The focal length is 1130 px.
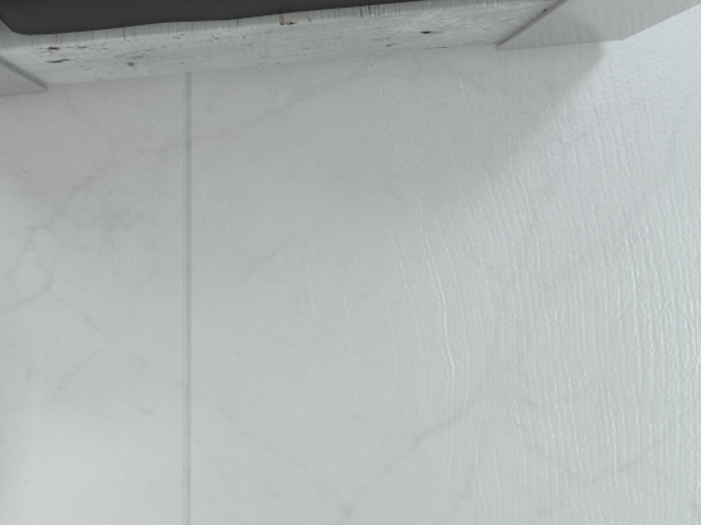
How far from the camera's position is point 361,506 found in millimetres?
1352

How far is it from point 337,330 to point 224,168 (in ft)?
0.77

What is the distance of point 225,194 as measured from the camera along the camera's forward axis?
132 centimetres

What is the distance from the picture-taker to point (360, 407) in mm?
1346

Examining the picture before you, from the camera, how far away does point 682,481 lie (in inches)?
54.3

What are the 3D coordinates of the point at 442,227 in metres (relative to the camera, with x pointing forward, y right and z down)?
(1.34, 0.11, -0.04)

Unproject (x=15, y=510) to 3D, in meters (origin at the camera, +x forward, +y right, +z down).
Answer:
(1.32, -0.39, 0.29)

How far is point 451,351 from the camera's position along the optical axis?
135 cm

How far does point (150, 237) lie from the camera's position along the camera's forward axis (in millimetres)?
1318

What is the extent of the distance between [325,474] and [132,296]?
309mm

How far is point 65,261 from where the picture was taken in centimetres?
131

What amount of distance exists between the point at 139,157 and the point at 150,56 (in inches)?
8.6

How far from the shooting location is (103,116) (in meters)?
1.31

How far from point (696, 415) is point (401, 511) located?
0.36 m

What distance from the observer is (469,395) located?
1.36 m

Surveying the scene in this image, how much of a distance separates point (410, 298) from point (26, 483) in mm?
502

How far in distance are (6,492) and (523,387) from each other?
62 cm

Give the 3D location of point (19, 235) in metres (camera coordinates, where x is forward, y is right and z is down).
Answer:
(1.31, -0.39, -0.03)
